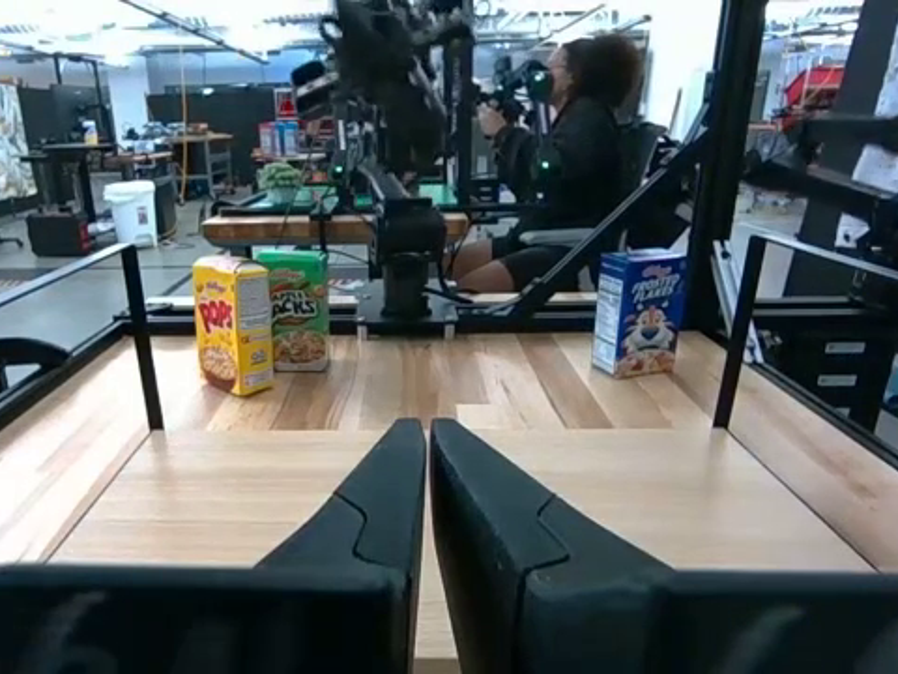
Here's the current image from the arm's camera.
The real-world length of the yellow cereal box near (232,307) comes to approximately 5.4 inches.
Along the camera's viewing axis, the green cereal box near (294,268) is 24.5 inches out.
